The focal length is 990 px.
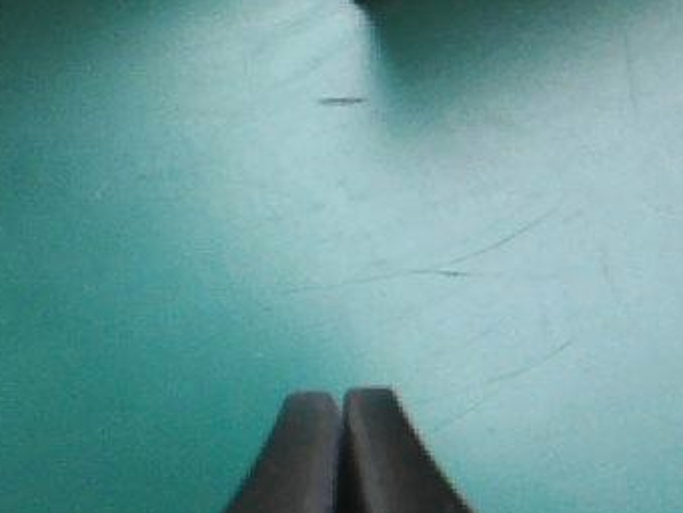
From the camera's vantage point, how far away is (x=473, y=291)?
19.2 centimetres

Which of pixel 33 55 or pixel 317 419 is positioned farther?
pixel 33 55

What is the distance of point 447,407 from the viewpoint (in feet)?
0.623

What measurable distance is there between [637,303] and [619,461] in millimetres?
30

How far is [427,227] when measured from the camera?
7.57 inches

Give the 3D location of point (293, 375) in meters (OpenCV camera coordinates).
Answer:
(-0.009, 0.023, 0.189)

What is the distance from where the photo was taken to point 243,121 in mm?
192

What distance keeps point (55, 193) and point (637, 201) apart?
0.113m

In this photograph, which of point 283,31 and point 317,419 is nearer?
point 317,419

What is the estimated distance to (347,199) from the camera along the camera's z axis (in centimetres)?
19.2

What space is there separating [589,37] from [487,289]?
0.179 feet

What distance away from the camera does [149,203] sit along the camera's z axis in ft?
0.622

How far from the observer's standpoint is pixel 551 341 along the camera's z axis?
0.192m

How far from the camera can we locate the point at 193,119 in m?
0.191

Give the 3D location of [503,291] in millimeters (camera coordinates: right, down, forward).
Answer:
(31, 7, 192)

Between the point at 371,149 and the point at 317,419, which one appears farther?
the point at 371,149

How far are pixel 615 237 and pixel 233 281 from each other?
75mm

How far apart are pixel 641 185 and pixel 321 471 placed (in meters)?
0.121

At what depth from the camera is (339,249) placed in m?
0.191

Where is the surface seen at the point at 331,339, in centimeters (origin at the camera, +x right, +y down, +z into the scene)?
(-0.2, 1.6, 19.0)

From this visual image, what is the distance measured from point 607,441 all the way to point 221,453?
73 mm
